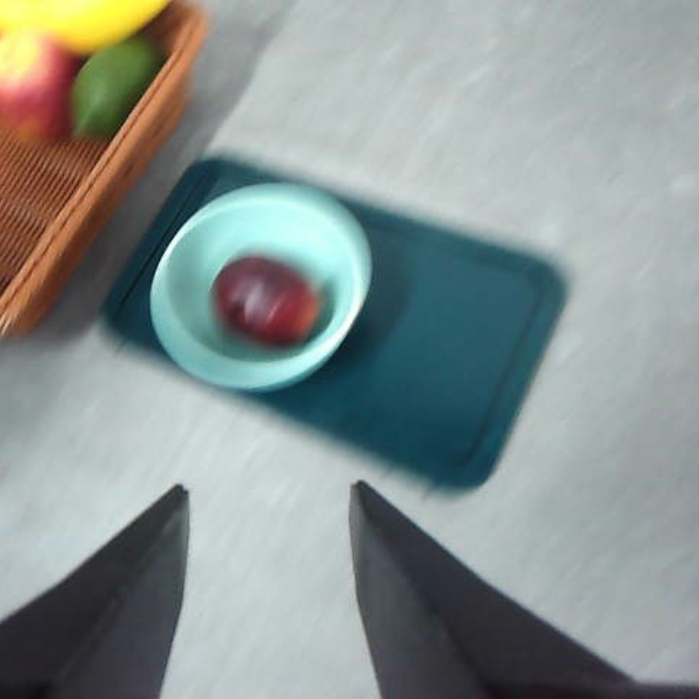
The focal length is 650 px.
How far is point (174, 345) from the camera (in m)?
0.37
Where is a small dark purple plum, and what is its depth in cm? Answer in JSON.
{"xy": [265, 299], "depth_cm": 36.9}
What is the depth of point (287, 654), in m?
0.35
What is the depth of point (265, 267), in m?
0.38
